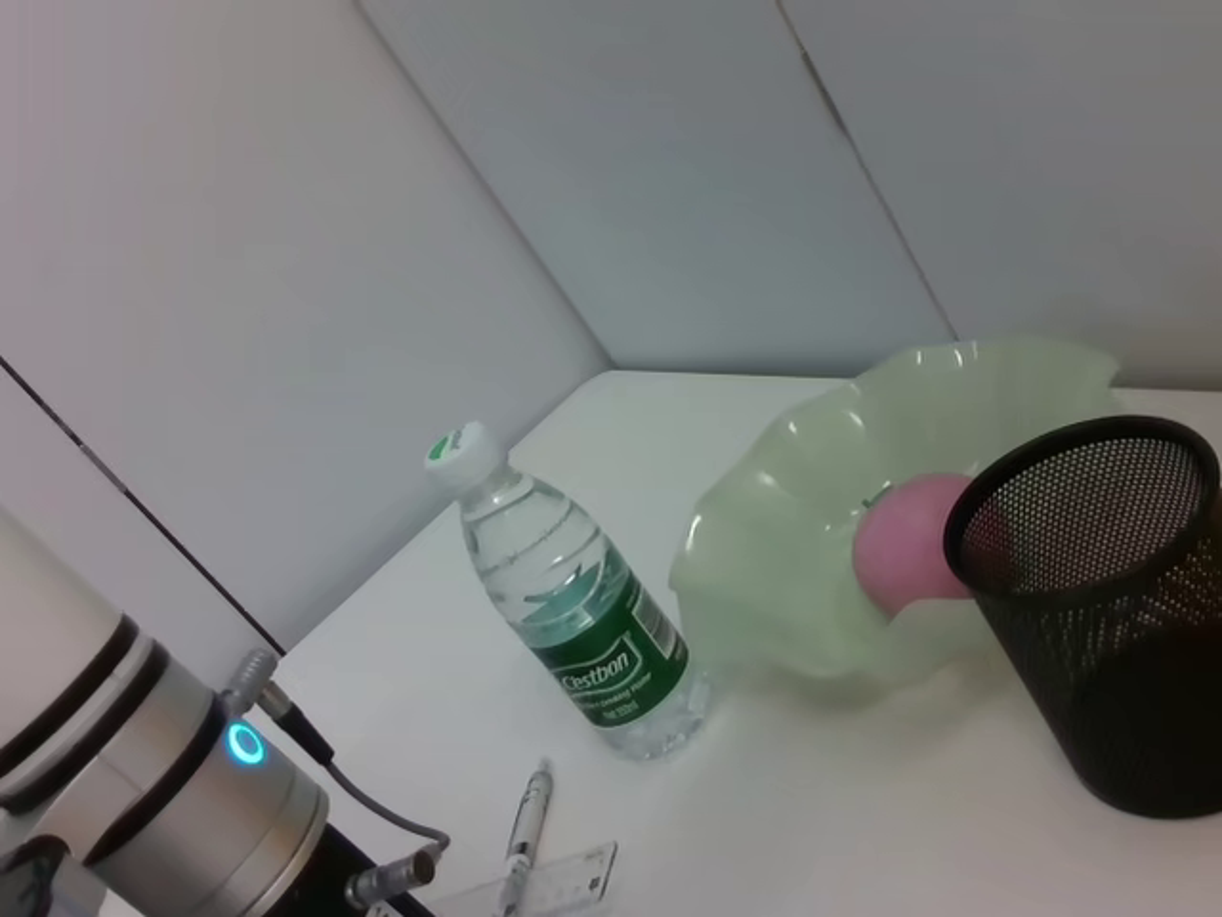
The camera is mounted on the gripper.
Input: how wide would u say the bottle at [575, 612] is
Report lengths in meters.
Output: That'd be about 0.059 m.
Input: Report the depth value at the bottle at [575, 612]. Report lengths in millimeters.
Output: Maybe 503 mm.
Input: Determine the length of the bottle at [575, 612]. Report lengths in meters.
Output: I make the bottle at [575, 612] about 0.181 m.
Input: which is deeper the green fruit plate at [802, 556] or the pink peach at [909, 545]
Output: The green fruit plate.
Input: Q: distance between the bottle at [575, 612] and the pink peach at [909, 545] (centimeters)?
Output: Around 14.5 cm, point to point.
